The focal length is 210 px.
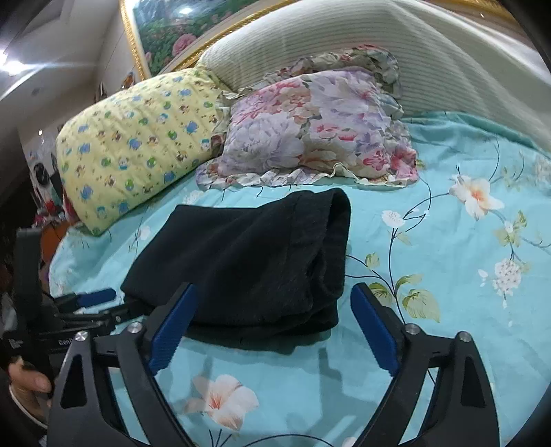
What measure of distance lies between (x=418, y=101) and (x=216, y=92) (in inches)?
20.26

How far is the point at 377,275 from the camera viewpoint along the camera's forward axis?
193 millimetres

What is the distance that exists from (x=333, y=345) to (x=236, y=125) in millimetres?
464

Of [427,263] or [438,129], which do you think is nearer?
[427,263]

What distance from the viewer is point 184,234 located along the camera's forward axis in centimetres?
23.6

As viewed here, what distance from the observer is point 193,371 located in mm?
161

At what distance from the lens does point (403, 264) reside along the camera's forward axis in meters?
0.192

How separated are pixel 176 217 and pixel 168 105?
1.249 feet

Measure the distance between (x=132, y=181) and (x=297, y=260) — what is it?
44.9cm

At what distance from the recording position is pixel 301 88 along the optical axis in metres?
0.345

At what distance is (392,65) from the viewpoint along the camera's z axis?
0.263m

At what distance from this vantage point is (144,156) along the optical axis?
1.357ft

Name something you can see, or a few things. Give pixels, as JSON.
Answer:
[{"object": "gold-framed flower painting", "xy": [178, 27]}, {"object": "padded headboard", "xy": [344, 44]}]

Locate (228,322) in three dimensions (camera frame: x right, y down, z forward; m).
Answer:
(-0.037, 0.079, 0.161)

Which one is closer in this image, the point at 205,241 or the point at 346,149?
the point at 205,241

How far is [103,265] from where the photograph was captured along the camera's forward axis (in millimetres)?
345

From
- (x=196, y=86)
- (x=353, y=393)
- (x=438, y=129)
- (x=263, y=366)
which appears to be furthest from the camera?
(x=196, y=86)

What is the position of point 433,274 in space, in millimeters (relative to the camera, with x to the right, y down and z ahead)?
(165, 49, 169)
